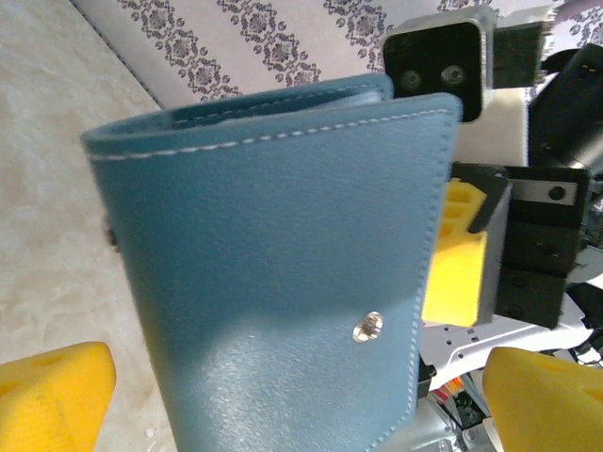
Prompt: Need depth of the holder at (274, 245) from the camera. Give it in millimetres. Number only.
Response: 59

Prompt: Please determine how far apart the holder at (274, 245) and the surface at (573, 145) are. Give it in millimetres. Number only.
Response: 208

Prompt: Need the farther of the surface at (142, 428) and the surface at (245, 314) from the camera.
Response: surface at (142, 428)

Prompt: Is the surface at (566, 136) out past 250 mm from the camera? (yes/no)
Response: no

